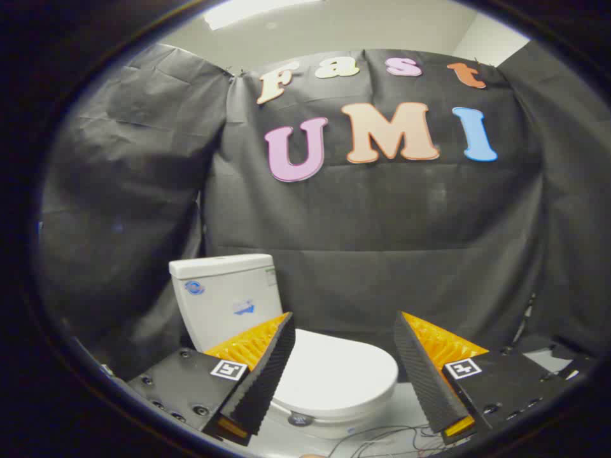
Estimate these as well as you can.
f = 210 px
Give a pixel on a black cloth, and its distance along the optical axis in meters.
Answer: x=383, y=254, 0.61 m
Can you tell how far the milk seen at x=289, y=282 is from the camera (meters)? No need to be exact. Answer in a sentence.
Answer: I don't see any milk in this image.
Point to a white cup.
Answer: The camera can't see the white cup from here.
